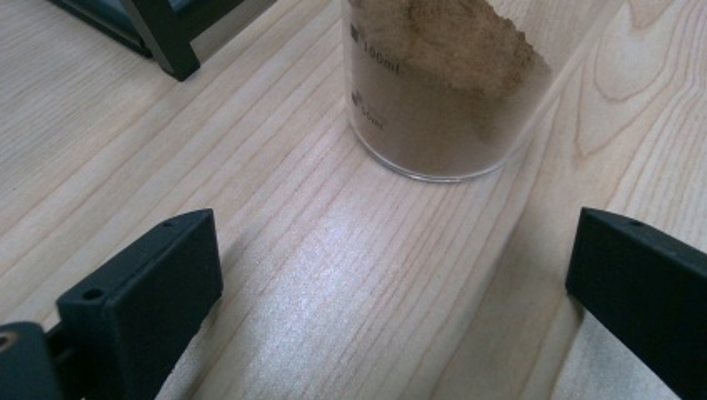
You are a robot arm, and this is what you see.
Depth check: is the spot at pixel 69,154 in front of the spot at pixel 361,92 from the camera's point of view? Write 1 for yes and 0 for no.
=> 0
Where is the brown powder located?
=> The brown powder is in the transparent measuring container.
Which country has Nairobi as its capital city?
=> Nairobi is the capital city of Kenya.
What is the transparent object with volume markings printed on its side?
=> It is a measuring cup or beaker.
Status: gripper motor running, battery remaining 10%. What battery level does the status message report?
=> 10%.
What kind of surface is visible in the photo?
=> A light surface with wood grain.
